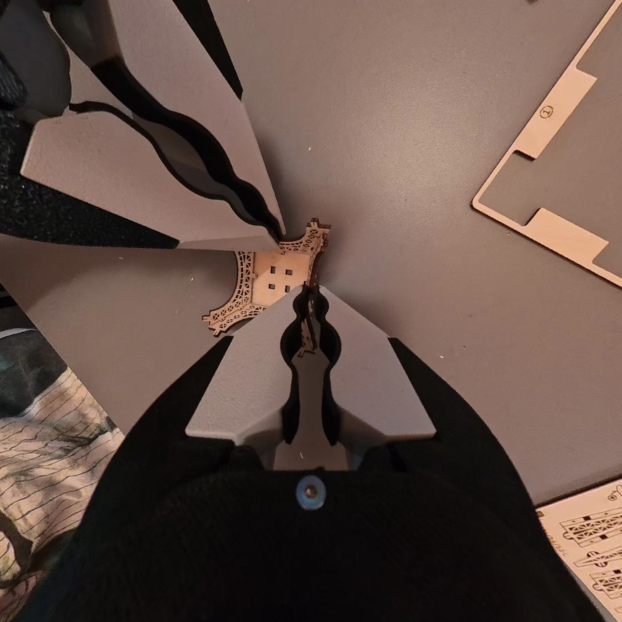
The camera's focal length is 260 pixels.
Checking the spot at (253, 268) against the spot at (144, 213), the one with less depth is the spot at (144, 213).
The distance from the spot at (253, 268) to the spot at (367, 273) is 2.9 inches.
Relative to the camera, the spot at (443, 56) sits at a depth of 4.8 inches.
